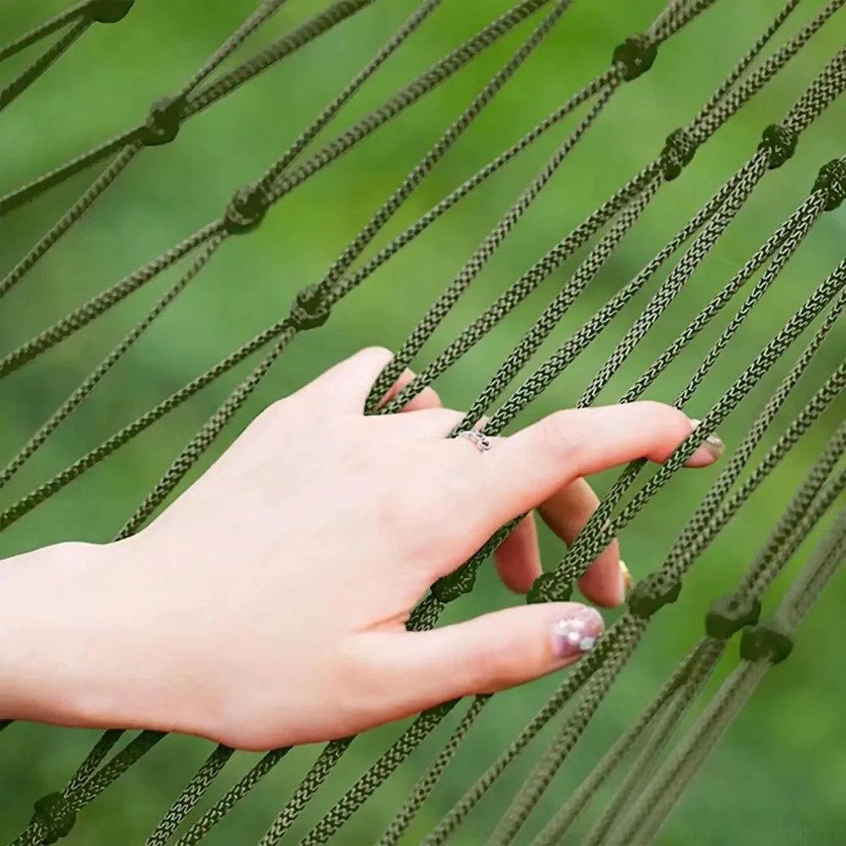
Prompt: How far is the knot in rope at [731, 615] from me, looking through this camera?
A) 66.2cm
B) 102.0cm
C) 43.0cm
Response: C

